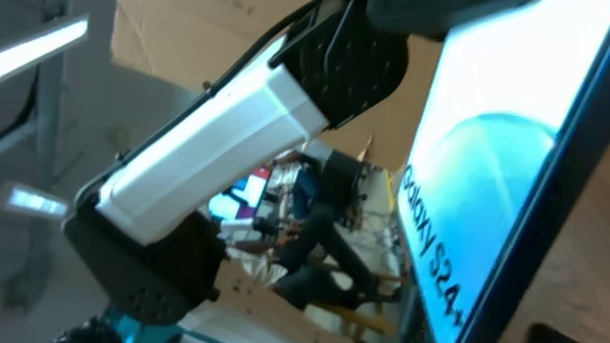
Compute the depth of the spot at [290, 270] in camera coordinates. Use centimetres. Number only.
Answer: 212
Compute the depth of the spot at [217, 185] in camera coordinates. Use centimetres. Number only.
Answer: 30
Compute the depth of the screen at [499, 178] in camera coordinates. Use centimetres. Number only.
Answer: 8
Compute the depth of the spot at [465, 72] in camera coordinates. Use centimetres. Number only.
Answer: 11
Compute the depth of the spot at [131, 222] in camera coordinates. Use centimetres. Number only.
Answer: 32
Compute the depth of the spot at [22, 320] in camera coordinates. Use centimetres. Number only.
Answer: 404
